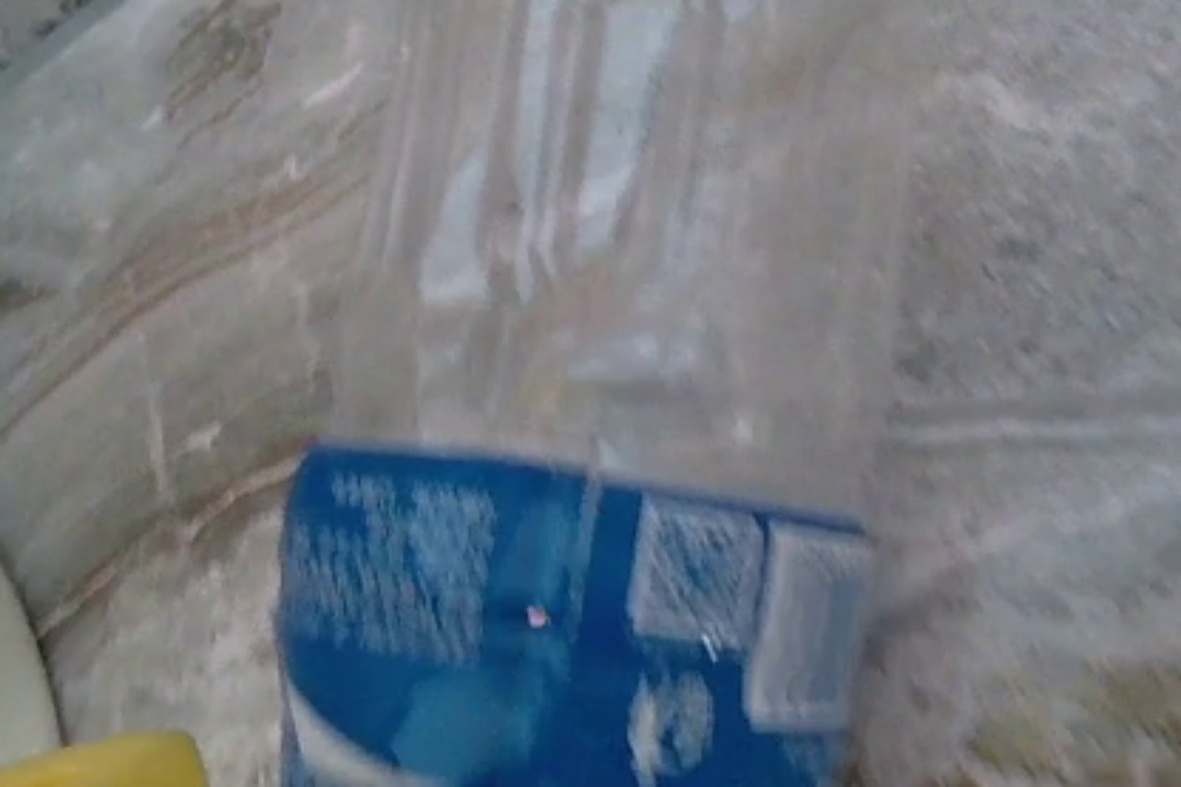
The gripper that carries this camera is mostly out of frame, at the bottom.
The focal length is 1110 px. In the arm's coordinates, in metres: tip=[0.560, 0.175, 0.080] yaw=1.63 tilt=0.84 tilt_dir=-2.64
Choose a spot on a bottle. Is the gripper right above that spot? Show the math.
Bottle: at (577, 555)
Spot straight below the gripper: (771, 767)
Gap right in the picture ≈ -0.012 m
Gap up in the picture ≈ 0.019 m
Picture right, in the arm's axes = (cos(yaw), sin(yaw)) = (cos(1.63), sin(1.63)) = (-0.059, 0.998)
Picture up, in the arm's axes = (-sin(yaw), cos(yaw)) = (-0.998, -0.059)
Move = gap right · picture right + gap up · picture up = -0.012 · (-0.059, 0.998) + 0.019 · (-0.998, -0.059) = (-0.018, -0.013) m
Goal = tip + move = (0.560, 0.175) + (-0.018, -0.013) = (0.542, 0.162) m
Distance to move = √((-0.018)² + (-0.013)²) = 0.022 m
Lined up (within 0.02 m)? 0.022 ≥ 0.02, so no
